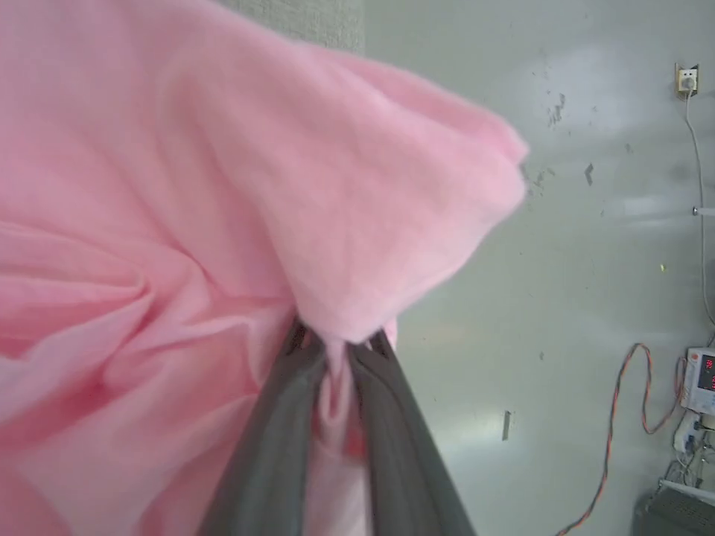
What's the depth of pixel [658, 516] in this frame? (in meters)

1.44 meters

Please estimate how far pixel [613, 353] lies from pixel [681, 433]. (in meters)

0.77 meters

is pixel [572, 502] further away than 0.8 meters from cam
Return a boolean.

true

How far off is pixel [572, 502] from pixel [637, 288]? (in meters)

0.75 meters

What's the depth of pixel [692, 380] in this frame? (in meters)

1.62 meters

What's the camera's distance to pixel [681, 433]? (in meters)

1.63 meters

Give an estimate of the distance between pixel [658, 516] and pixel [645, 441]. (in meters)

0.29 meters

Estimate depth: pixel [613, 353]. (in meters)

1.27 meters

